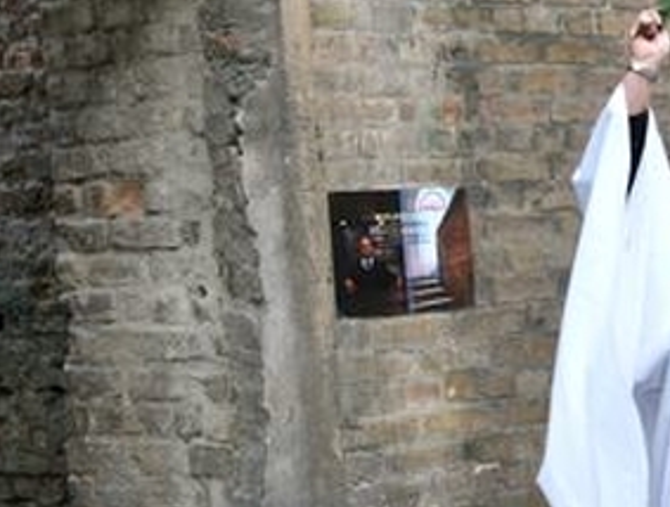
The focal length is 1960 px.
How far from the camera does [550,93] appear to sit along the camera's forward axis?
635 cm

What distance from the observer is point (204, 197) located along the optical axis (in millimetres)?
5699

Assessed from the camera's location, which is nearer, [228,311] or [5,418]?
[228,311]

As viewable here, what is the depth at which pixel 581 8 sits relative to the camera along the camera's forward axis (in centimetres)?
647

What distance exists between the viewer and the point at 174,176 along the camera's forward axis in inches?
228

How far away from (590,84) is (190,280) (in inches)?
62.6

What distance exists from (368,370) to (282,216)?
54 centimetres

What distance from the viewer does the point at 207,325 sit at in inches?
224

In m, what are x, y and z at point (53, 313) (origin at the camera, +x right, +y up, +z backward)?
(-0.96, -0.21, -6.82)

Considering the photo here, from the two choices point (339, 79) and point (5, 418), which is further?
point (5, 418)

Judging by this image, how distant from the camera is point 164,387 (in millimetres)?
5814

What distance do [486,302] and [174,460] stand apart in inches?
43.6

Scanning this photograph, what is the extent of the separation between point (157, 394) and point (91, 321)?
1.21ft

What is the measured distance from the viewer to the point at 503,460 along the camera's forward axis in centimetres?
613

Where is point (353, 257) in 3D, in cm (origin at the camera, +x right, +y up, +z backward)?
(6, -1, -579)

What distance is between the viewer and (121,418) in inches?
234

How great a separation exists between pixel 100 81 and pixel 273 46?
0.64m

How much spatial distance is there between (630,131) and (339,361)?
45.1 inches

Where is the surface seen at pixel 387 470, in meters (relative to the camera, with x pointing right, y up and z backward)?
(0.15, -0.64, -5.82)

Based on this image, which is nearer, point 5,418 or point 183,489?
point 183,489

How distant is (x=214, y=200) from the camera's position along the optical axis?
18.6 feet
